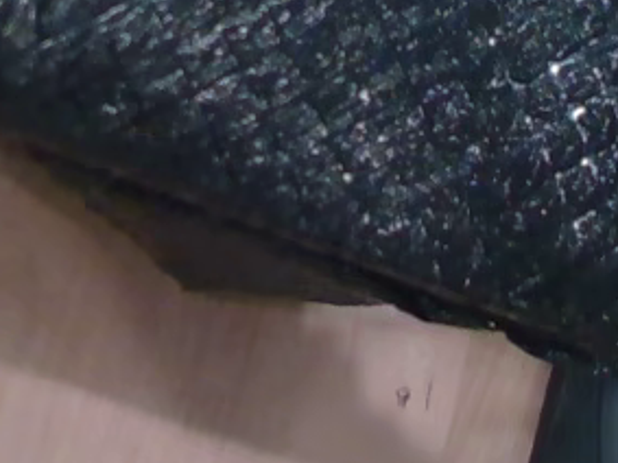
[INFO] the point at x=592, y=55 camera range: 243 millimetres
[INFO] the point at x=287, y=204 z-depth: 221 millimetres
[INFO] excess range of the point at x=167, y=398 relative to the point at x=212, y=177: 87 millimetres
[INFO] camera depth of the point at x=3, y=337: 290 millimetres
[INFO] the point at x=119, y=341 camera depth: 300 millimetres
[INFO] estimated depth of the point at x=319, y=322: 321 millimetres
